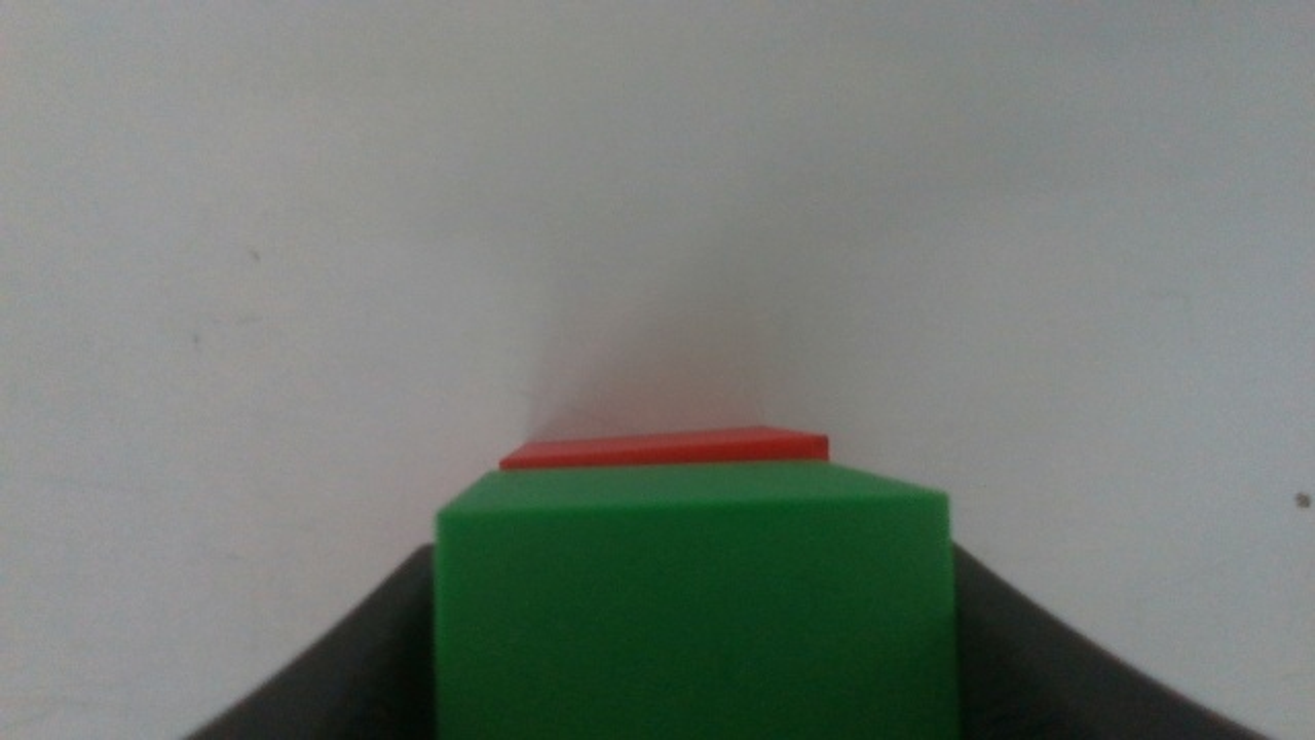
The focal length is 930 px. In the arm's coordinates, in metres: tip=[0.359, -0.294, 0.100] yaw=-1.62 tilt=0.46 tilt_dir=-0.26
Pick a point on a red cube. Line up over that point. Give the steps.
Red cube: at (668, 447)
Where the gripper would land: (696, 598)
Gap right in the image ≈ 0.003 m
Gap up in the image ≈ 0.019 m
Image right, in the arm's axes = (cos(yaw), sin(yaw)) = (cos(-1.62), sin(-1.62)) = (-0.049, -0.999)
Image up, in the arm's axes = (-sin(yaw), cos(yaw)) = (0.999, -0.049)
Move = gap right × image right + gap up × image up = 0.003 × (-0.049, -0.999) + 0.019 × (0.999, -0.049) = (0.019, -0.004) m
New position = tip + move = (0.359, -0.294) + (0.019, -0.004) = (0.378, -0.298) m
Distance to move = √(0.019² + (-0.004)²) = 0.019 m
Lined up before the move (within 0.02 m)? 0.019 < 0.02, so yes
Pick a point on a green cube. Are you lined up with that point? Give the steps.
Green cube: at (695, 615)
Where the gripper would land: (696, 598)
Gap right in the image ≈ -0.003 m
Gap up in the image ≈ 0.003 m
Image right, in the arm's axes = (cos(yaw), sin(yaw)) = (cos(-1.62), sin(-1.62)) = (-0.049, -0.999)
Image up, in the arm's axes = (-sin(yaw), cos(yaw)) = (0.999, -0.049)
Move = gap right × image right + gap up × image up = -0.003 × (-0.049, -0.999) + 0.003 × (0.999, -0.049) = (0.003, 0.003) m
New position = tip + move = (0.359, -0.294) + (0.003, 0.003) = (0.362, -0.291) m
Distance to move = √(0.003² + 0.003²) = 0.004 m
Lined up (within 0.02 m)? 0.004 < 0.02, so yes
